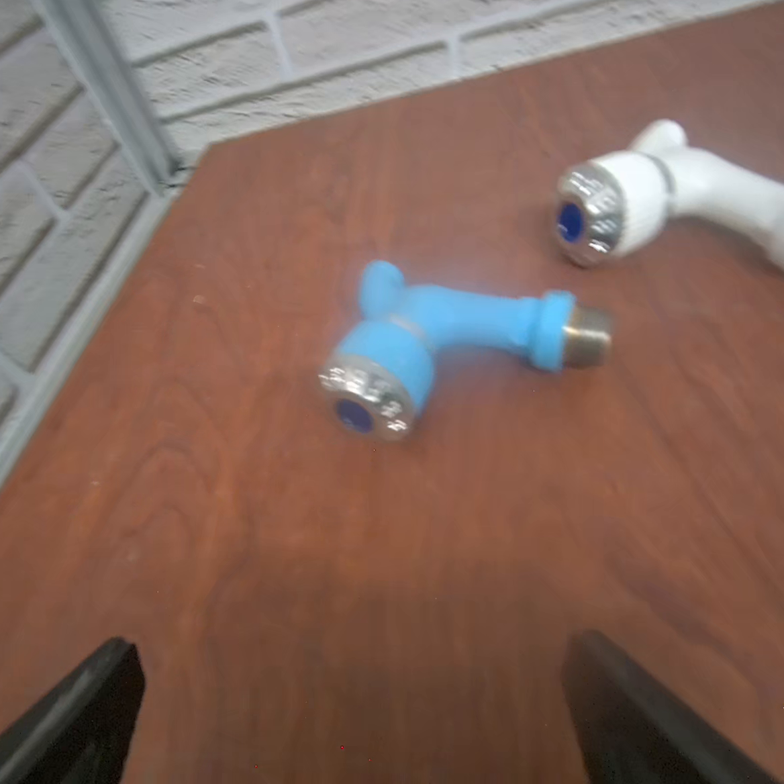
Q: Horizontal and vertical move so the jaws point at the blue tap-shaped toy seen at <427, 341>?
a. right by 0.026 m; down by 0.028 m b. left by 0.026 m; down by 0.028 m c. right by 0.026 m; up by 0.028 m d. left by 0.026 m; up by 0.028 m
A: c
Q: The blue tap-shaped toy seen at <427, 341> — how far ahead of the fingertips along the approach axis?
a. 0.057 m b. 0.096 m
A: b
